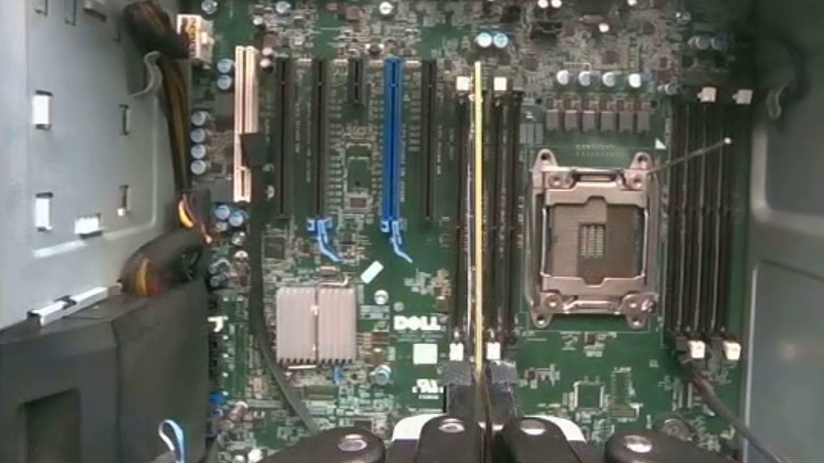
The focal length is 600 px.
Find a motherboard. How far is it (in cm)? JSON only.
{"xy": [506, 171], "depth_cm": 34.5}
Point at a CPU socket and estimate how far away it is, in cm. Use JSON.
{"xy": [590, 233], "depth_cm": 34.7}
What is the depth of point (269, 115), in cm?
34.4
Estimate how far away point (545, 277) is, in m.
0.34
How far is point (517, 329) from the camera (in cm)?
34.9
